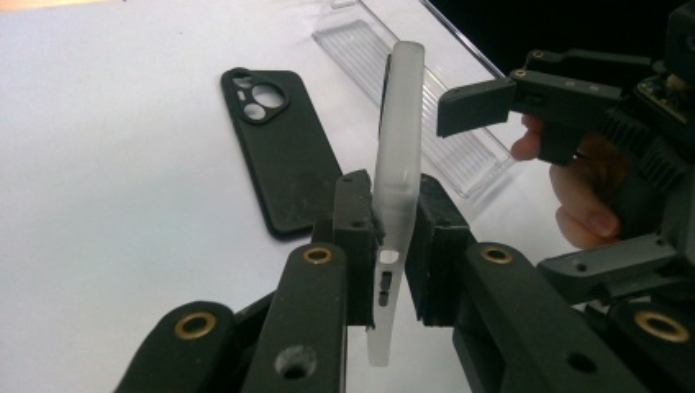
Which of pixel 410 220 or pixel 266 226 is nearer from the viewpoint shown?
pixel 410 220

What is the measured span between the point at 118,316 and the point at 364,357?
0.157 meters

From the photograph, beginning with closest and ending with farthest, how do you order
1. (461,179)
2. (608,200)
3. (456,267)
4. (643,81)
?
(456,267) < (643,81) < (608,200) < (461,179)

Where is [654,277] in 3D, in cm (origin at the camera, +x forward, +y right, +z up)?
(11.6, 10.1, -2.7)

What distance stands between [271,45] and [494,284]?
1.199 ft

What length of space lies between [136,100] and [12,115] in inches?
2.93

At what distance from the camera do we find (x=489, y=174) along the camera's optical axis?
396 millimetres

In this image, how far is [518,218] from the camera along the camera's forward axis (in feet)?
1.261

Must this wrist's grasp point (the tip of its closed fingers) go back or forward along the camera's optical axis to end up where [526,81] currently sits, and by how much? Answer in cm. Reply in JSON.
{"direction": "forward", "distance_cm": 6.5}

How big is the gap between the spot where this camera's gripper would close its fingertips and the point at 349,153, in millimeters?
228

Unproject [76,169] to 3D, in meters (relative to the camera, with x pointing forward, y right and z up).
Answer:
(0.235, -0.181, 0.018)

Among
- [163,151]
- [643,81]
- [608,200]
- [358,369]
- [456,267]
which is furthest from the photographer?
[163,151]

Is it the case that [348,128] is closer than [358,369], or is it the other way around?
[358,369]

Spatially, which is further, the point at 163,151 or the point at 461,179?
the point at 461,179

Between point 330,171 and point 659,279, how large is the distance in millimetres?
228

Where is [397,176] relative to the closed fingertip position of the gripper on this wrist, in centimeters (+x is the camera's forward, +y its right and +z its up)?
(-3.1, 0.1, 0.7)

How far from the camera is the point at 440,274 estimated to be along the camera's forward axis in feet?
0.257

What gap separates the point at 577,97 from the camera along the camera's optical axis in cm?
16.7

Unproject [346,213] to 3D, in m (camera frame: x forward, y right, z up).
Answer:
(0.085, 0.000, -0.004)

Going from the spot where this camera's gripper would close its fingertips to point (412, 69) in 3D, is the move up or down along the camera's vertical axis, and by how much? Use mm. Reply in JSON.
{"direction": "up", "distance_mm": 37}

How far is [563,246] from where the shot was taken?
0.391 metres

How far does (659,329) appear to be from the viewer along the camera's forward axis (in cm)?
5.5

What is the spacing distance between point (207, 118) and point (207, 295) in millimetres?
146

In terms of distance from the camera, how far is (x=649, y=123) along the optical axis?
15.5cm

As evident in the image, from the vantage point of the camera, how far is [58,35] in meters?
0.278

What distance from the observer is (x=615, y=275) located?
11.2cm
